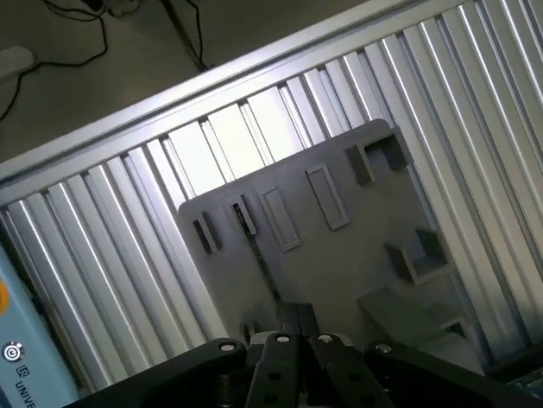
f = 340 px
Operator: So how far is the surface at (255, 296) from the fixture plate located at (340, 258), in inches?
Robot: The surface at (255, 296) and the fixture plate located at (340, 258) sit about 3.3 inches from each other.
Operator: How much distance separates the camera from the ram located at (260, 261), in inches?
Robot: The z-distance from the camera to the ram located at (260, 261) is 12.1 inches.
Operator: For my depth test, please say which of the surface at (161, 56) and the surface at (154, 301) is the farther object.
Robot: Seen from the camera, of the surface at (161, 56) and the surface at (154, 301) the further one is the surface at (161, 56).
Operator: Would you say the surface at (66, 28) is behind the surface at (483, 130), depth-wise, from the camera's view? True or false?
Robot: true
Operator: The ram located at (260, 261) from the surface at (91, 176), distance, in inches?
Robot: A string stretched from the ram located at (260, 261) to the surface at (91, 176) would measure 6.9 inches.
